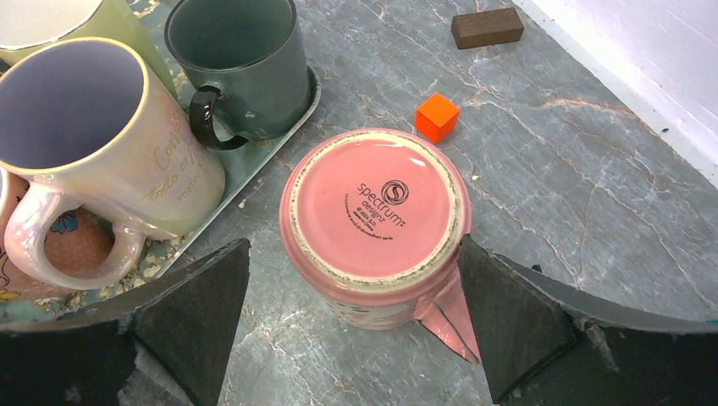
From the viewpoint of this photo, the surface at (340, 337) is 25 cm away.
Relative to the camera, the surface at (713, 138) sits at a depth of 29 cm.
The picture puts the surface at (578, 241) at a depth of 27 cm.
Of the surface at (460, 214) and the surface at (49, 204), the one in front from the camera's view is the surface at (460, 214).
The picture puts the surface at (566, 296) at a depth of 9 cm.
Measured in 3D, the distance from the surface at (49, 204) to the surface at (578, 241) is 33 cm.
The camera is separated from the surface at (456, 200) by 16 cm.
